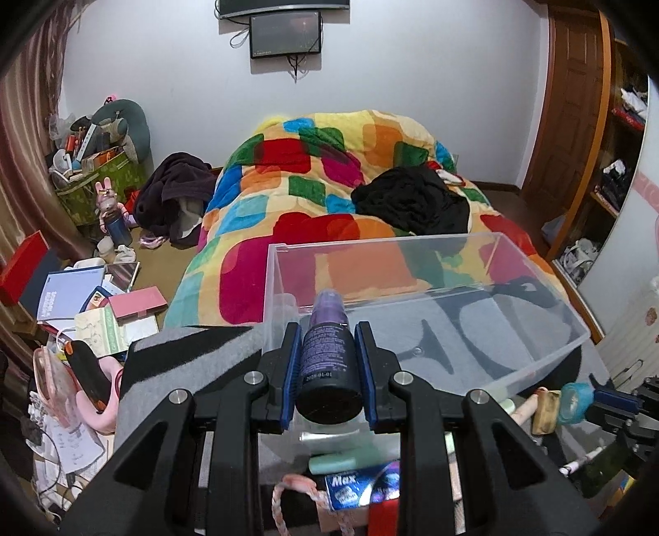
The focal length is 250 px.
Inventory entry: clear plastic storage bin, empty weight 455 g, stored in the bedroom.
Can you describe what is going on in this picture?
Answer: A gripper holds a dark bottle with a purple cap in front of a clear plastic bin, in a cluttered bedroom with a colorful quilt on the bed.
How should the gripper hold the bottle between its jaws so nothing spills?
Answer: Keep it upright with a firm but gentle grip, and don't squeeze or knock the cap.
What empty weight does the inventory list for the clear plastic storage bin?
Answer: The inventory lists an empty weight of 455 g.
How far from the camera would you say the dark purple bottle located at (328,367) is? Give it in centimeters.
Answer: 9.0 cm
what is distance between the surface at (265,114) and the surface at (304,136)
Give it in centimeters.
Answer: 89.7 cm
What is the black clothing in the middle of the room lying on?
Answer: On the colorful quilt
camera to the surface at (265,114) distance pls
Give it in centimeters.
Answer: 132.3 cm
